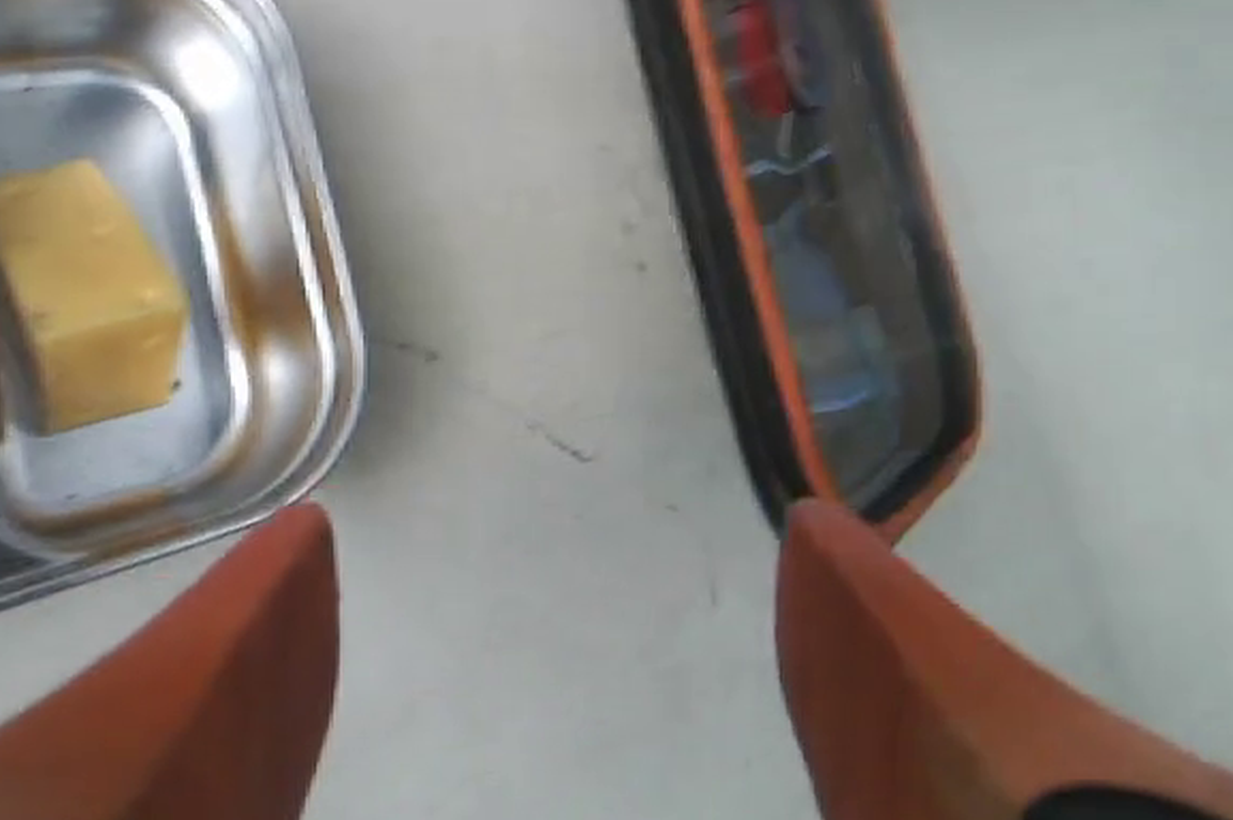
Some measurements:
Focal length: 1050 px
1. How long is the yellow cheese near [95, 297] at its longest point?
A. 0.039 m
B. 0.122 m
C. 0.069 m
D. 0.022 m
C. 0.069 m
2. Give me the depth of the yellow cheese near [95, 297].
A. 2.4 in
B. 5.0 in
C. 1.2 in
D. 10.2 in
D. 10.2 in
